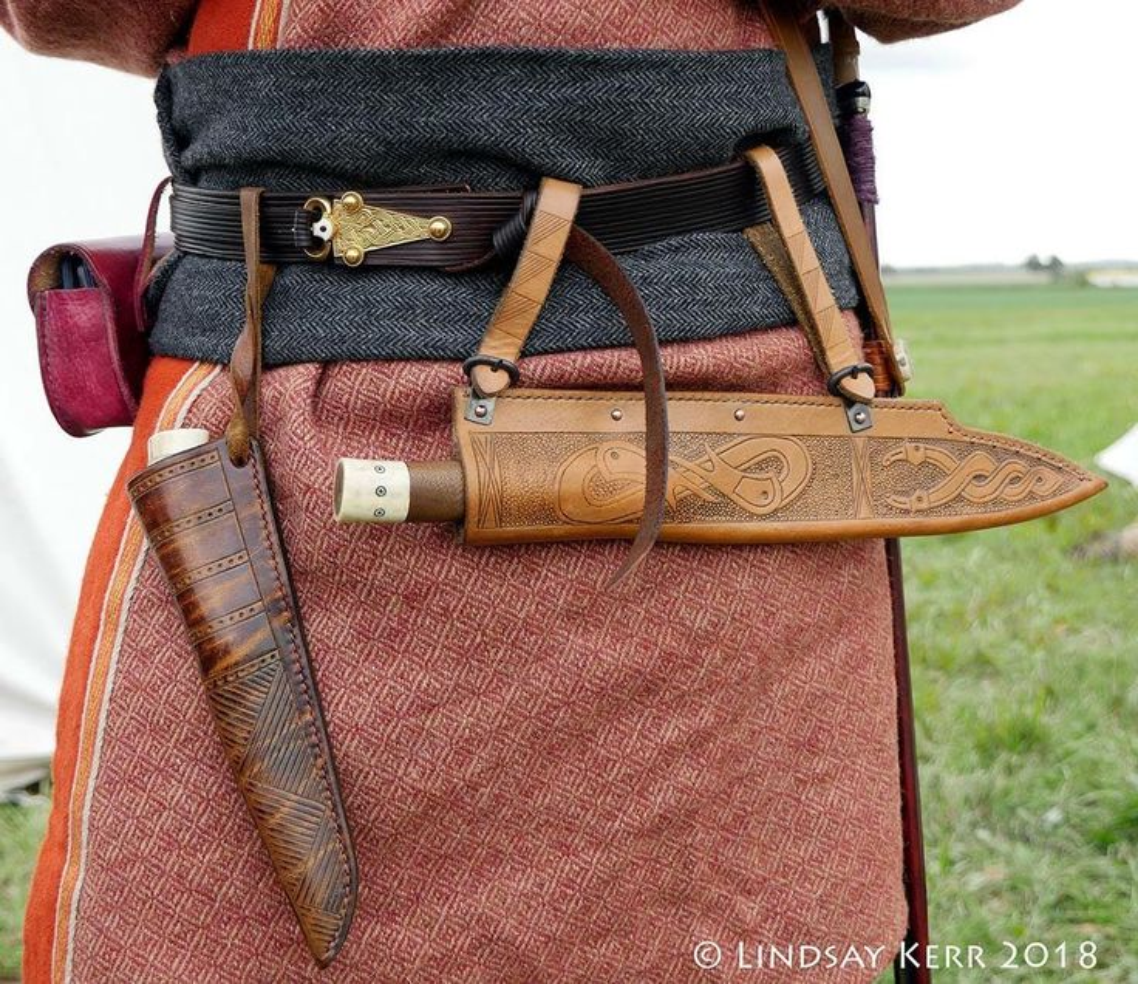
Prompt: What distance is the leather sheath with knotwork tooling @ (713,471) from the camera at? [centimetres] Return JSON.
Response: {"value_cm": 108.2}

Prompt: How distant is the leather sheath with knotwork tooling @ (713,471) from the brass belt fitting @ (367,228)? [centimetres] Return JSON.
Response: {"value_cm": 21.3}

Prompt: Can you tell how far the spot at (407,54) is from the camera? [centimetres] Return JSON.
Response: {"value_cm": 104.5}

